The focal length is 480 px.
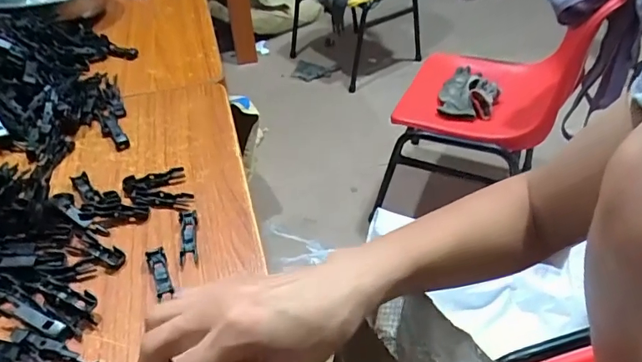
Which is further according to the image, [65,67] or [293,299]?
[65,67]

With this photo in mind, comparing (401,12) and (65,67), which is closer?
(65,67)

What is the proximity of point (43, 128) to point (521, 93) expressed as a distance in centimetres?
99.5

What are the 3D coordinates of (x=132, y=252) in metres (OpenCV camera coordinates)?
(-0.150, 0.057, 0.382)

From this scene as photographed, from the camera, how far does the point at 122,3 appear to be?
2.633 ft

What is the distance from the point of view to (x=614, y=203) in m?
0.23

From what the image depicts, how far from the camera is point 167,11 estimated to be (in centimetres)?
72.5

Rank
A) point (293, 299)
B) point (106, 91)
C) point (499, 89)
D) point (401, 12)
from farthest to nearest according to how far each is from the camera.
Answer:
point (401, 12)
point (499, 89)
point (106, 91)
point (293, 299)

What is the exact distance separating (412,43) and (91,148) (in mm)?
1963

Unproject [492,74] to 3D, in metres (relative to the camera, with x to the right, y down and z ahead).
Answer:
(0.428, -0.265, 1.191)

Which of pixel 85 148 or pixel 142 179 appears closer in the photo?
pixel 142 179

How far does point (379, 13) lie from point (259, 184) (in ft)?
3.25

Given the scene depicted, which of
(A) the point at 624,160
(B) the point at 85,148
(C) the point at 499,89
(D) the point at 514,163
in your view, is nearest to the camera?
(A) the point at 624,160

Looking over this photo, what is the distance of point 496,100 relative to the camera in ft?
3.66

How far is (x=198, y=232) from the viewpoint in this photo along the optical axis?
0.39 metres

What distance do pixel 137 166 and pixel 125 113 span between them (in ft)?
0.32

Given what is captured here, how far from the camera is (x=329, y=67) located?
1.95 m

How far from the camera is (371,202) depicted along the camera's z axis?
4.597 feet

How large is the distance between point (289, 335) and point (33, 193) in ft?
0.91

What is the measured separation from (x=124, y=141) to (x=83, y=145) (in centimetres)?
4.7

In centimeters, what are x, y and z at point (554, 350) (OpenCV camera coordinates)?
(25.4, 18.5, 52.0)

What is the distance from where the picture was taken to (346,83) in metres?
1.93

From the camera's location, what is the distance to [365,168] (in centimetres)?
143.2
